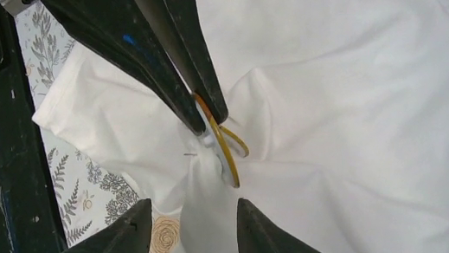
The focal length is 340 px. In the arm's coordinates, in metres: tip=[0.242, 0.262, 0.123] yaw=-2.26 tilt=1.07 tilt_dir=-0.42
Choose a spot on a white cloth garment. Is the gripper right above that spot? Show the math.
White cloth garment: pixel (345, 72)
Spot straight below the gripper: (259, 208)
Error right in the image ≈ 0.062 m
Error up in the image ≈ 0.090 m
Image right, in the arm's axes = (cos(yaw), sin(yaw)) = (cos(-2.26), sin(-2.26)) = (-0.636, -0.772)
Image up, in the arm's axes = (-sin(yaw), cos(yaw)) = (0.772, -0.636)
Move = error right · image right + error up · image up = 0.062 · (-0.636, -0.772) + 0.090 · (0.772, -0.636) = (0.030, -0.105) m
New position = tip + move = (0.242, 0.262) + (0.030, -0.105) = (0.272, 0.157) m
Length of the move = √(0.030² + (-0.105)²) = 0.109 m
Lined up (within 0.02 m)? 0.109 ≥ 0.02, so no
